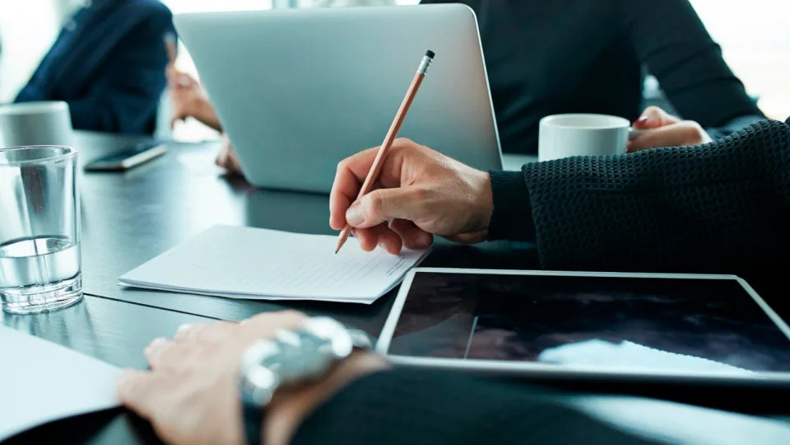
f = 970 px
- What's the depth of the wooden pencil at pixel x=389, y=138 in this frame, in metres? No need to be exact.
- 0.82 m
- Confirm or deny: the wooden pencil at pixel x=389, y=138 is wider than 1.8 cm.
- no
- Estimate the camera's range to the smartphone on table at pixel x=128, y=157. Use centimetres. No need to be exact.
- 119 cm
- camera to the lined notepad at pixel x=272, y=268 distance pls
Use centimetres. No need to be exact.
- 80 cm
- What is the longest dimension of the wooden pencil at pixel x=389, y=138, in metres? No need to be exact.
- 0.19 m
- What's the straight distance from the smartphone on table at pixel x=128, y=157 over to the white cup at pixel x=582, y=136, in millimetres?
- 574 mm
